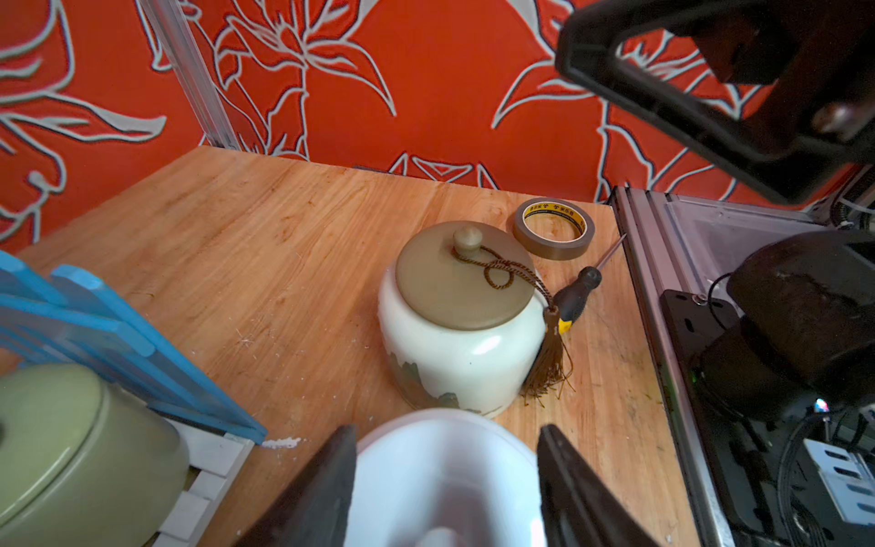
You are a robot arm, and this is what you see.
### Is the gap between the fingertips and the tape roll smaller than 50 centimetres? Yes or no?
Yes

